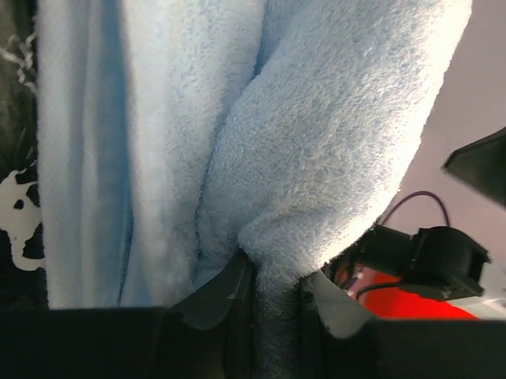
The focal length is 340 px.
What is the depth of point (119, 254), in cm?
11.3
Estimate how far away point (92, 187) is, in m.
0.098
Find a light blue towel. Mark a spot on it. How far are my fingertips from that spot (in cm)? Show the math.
Where the fingertips would meet: at (276, 256), depth ≈ 14.9 cm
Light blue towel: at (210, 128), depth ≈ 12.1 cm
Ahead = object depth − fingertip depth = 12.1 − 14.9 = -2.8 cm
Right of the fingertips ≈ -2.3 cm
Down from the fingertips ≈ -4.9 cm
Total distance = √(ahead² + right² + down²) = √((-2.8)² + (-2.3)² + (-4.9)²) = 6.1 cm
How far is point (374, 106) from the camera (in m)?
0.103
